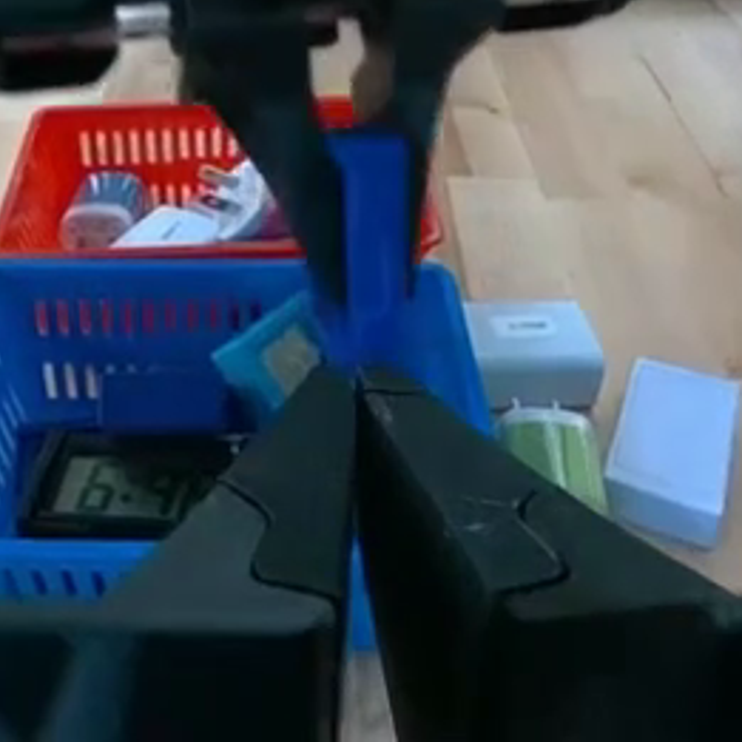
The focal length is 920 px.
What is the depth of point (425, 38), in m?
0.228
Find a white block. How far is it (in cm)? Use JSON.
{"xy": [675, 427], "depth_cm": 29.1}
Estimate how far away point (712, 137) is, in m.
0.483
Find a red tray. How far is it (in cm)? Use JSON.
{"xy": [157, 140], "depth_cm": 39.6}
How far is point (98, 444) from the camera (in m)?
0.269
